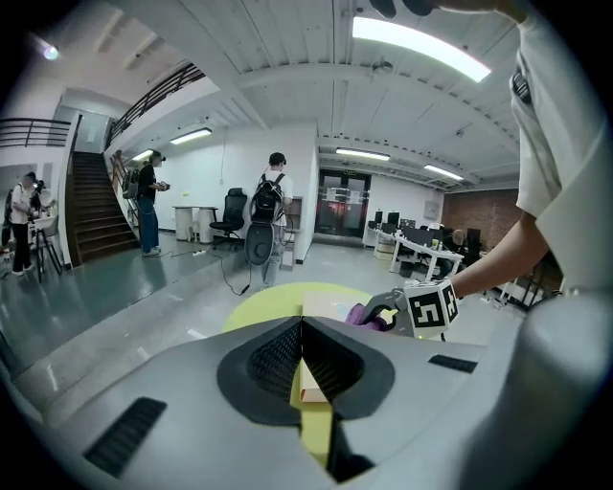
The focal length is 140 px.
1. What's the distance from my viewpoint to the surface at column 232, row 122? (Unit: cm) Spell it out.
two hundred twenty-seven centimetres
2. What's the distance from my viewpoint to the surface at column 188, row 211? (Unit: cm) Spell it out.
two hundred sixty-four centimetres
3. What's the distance from my viewpoint to the surface at column 206, row 290? (Unit: cm) Spell it out.
one hundred sixty-four centimetres
4. What's the distance from my viewpoint to the surface at column 413, row 159? (Unit: cm) Spell it out.
two hundred seventy centimetres
5. What's the distance from my viewpoint to the surface at column 283, row 145? (Unit: cm) Spell it out.
two hundred forty-two centimetres
